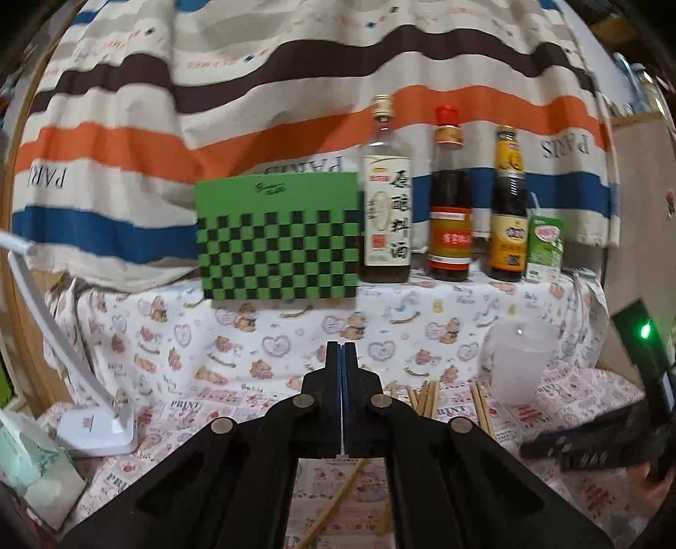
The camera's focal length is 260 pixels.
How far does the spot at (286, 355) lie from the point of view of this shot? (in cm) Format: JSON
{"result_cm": 31}
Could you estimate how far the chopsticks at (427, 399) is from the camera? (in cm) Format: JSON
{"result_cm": 30}
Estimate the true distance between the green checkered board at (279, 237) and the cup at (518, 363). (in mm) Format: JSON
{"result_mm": 315}
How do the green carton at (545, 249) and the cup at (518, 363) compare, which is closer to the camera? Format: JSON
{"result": "cup"}
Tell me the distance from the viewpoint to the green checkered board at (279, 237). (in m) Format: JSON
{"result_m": 0.26}
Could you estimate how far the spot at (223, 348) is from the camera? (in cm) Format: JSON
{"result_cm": 30}
